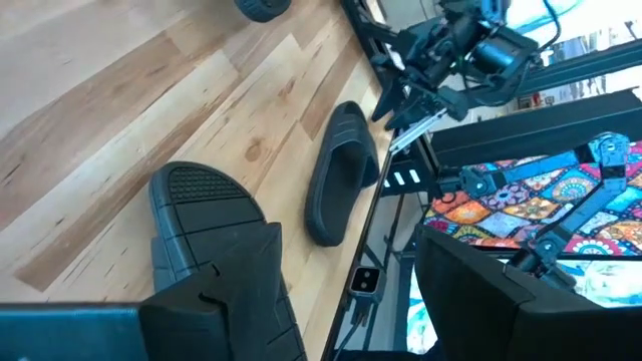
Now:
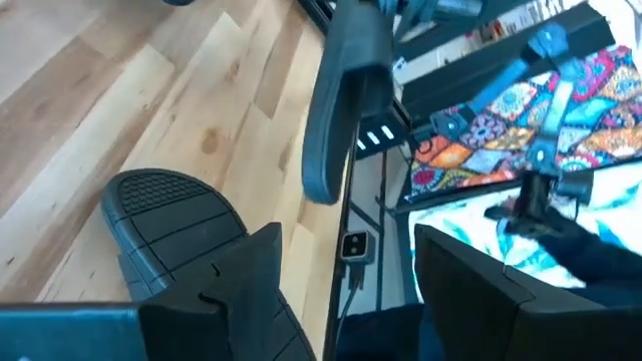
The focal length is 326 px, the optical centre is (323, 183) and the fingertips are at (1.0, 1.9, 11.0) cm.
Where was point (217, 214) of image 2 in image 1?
[249, 219]
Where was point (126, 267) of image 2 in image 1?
[158, 251]
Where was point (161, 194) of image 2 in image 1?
[204, 189]
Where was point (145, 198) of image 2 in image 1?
[190, 190]
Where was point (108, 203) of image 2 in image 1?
[157, 187]
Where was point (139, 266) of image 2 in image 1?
[172, 253]
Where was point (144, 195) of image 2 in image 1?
[190, 187]
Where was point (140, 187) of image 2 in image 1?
[187, 179]
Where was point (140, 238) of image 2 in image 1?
[179, 227]
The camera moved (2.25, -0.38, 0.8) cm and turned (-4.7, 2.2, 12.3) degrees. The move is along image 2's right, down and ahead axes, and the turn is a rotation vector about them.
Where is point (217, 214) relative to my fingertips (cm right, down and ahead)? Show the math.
Match in image 1: (249, 219)
Lens distortion: small
Corrected for the turn = (249, 219) rotated by (4.7, -2.2, -12.3) degrees = (243, 209)
Shift in x = 243 - 217 = 26 px
Pixels from centre = 243 - 323 = -80 px
Depth = (focal length * move right - pixels from centre * move ahead) / shift = (326 * 2.25 - (-80) * 0.8) / 26 = (733.5 - (-64)) / 26 = 797.5 / 26 = 30.7 cm
Right of the camera = (x - centre x) * depth / focal length = (217 - 323) * 30.7 / 326 = -10.0 cm
Down from the camera = (y - centre y) * depth / focal length = (214 - 183) * 30.7 / 326 = 2.9 cm
Offset = (right, down, depth) - fingertips = (-10.0, 2.9, 30.7) - (1.0, 1.9, 11.0) = (-11.0, 1.0, 19.7) cm
Would the fingertips close on that exact spot? no
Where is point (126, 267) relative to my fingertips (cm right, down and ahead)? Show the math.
Match in image 1: (158, 251)
Lens distortion: small
Corrected for the turn = (158, 251) rotated by (4.7, -2.2, -12.3) degrees = (161, 259)
Shift in x = 161 - 126 = 35 px
Pixels from centre = 161 - 323 = -162 px
Depth = (focal length * move right - pixels from centre * move ahead) / shift = (326 * 2.25 - (-162) * 0.8) / 35 = (733.5 - (-129.6)) / 35 = 863.1 / 35 = 24.7 cm
Right of the camera = (x - centre x) * depth / focal length = (126 - 323) * 24.7 / 326 = -14.9 cm
Down from the camera = (y - centre y) * depth / focal length = (267 - 183) * 24.7 / 326 = 6.4 cm
Offset = (right, down, depth) - fingertips = (-14.9, 6.4, 24.7) - (1.0, 1.9, 11.0) = (-15.9, 4.5, 13.7) cm
Would the fingertips close on that exact spot? no
